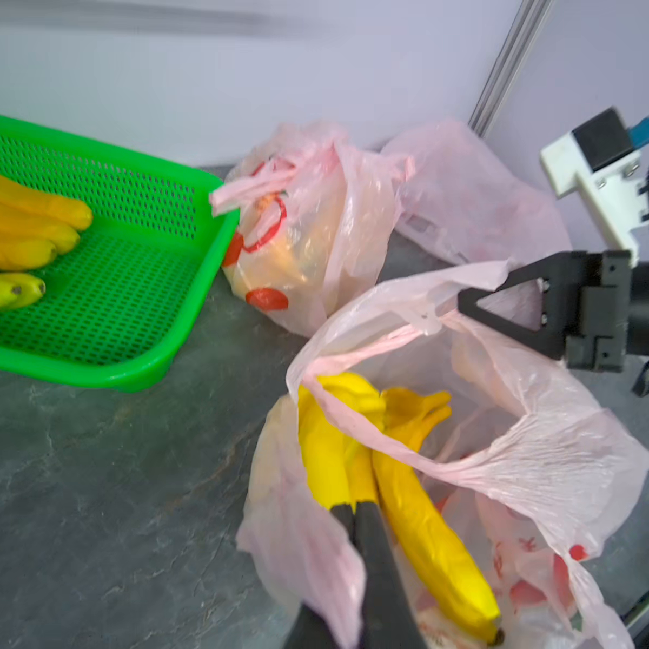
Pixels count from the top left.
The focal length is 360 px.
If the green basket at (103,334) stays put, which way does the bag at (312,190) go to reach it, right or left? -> left
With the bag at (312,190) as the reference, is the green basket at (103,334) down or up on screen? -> down
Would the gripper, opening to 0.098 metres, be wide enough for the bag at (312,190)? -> no
